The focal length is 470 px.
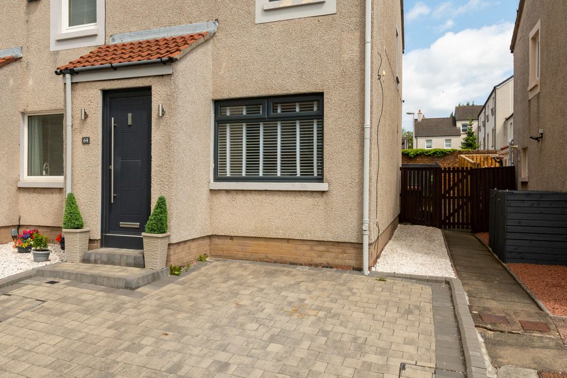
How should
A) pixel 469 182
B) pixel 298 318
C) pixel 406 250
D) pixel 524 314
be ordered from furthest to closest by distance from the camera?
pixel 469 182 → pixel 406 250 → pixel 524 314 → pixel 298 318

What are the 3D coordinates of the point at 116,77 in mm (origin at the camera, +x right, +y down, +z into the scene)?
(-2785, -1857, 7409)

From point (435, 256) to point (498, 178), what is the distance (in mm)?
6815

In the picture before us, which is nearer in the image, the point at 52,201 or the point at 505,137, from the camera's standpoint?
the point at 52,201

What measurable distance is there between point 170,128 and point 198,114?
0.92 metres

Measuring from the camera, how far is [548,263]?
9948 millimetres

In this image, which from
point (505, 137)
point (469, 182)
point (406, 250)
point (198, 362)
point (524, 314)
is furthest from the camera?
point (505, 137)

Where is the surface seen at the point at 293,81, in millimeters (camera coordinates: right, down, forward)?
(131, -1806, 7970)

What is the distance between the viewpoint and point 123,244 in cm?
752

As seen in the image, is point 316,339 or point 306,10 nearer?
point 316,339

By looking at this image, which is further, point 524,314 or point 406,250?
point 406,250

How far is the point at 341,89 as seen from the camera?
7814 millimetres

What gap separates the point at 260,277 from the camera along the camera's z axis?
24.0ft

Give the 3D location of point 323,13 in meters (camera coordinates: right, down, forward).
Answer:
(0.61, -2.90, 7.83)

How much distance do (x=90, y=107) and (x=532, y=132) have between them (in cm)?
1178

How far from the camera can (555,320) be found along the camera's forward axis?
6.69 metres

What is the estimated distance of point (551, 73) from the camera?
471 inches

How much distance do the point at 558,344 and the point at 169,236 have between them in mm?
4863

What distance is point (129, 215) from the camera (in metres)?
7.49

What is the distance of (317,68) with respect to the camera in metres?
7.89

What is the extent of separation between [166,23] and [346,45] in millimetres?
3335

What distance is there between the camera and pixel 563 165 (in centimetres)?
1075

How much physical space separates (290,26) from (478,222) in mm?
9819
